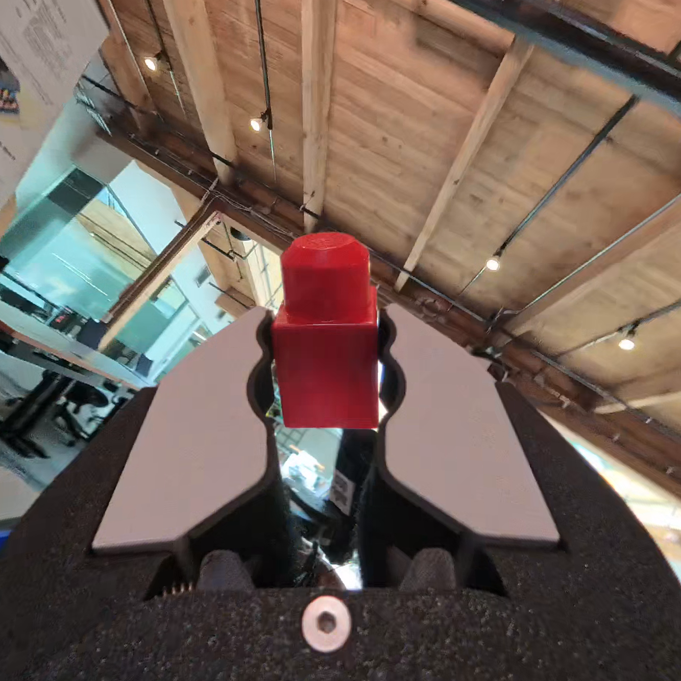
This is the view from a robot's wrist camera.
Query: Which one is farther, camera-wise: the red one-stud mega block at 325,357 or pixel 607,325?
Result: pixel 607,325
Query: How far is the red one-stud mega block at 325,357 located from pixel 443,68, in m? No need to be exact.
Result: 3.1 m
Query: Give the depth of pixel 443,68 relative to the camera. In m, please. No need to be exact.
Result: 2.6 m
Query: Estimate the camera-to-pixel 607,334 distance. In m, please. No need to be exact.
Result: 3.8 m
